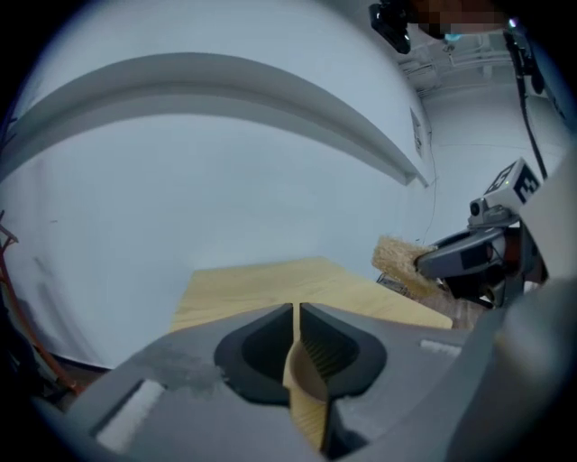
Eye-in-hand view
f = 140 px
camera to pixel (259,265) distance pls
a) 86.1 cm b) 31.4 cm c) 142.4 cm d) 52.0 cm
d) 52.0 cm

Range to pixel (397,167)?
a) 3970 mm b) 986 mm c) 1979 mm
b) 986 mm

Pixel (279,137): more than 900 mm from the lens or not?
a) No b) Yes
a) No

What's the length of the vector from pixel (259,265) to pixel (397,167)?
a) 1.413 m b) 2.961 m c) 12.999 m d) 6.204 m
a) 1.413 m

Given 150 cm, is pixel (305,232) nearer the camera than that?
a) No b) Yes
b) Yes

